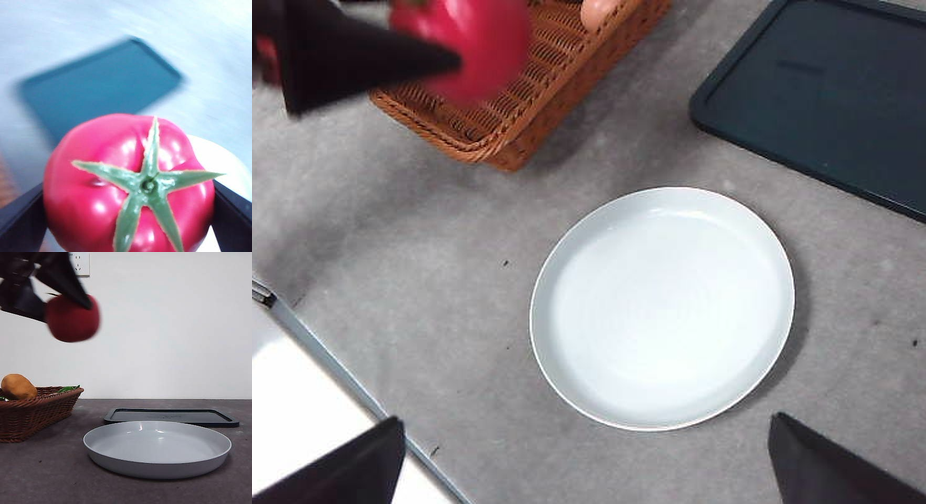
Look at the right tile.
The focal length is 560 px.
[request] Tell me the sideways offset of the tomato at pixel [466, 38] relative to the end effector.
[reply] left 0.06 m
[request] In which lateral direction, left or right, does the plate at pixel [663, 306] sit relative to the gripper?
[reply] right
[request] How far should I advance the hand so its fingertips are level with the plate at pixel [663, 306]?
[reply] 0.27 m
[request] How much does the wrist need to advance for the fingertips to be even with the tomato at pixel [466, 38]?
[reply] 0.22 m
